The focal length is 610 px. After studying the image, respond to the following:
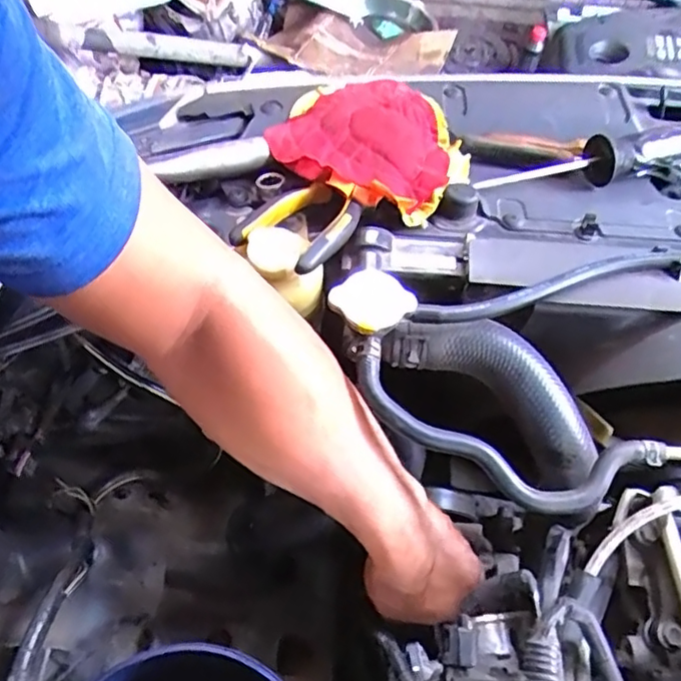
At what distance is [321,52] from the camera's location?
1.923 meters

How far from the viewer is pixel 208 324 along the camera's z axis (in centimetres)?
34.3

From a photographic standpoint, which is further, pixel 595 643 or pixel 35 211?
pixel 595 643

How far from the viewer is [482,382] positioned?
1.483ft

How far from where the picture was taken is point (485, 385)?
45.2cm

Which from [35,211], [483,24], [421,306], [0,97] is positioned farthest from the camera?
[483,24]

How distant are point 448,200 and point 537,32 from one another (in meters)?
1.758

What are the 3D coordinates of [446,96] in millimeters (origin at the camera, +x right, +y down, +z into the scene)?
(105, -243, 602)

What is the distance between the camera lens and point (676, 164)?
1.855 ft

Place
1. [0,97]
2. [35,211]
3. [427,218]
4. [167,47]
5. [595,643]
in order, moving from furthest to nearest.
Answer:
1. [167,47]
2. [427,218]
3. [595,643]
4. [35,211]
5. [0,97]

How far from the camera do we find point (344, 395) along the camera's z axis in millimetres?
400

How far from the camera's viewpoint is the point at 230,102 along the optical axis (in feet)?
1.908

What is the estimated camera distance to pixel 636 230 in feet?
1.665

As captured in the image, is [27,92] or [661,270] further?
[661,270]

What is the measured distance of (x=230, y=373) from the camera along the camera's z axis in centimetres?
35.1

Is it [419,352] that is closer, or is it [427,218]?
[419,352]

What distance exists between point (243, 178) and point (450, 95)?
24.2 cm

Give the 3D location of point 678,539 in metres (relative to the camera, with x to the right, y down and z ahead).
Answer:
(0.209, 0.123, 0.374)

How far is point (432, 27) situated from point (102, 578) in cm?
197.7

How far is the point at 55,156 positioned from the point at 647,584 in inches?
16.57

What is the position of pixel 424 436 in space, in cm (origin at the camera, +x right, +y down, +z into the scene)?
(5.5, 6.3, 39.7)

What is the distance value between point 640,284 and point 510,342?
10.9 centimetres

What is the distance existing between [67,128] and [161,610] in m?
0.423
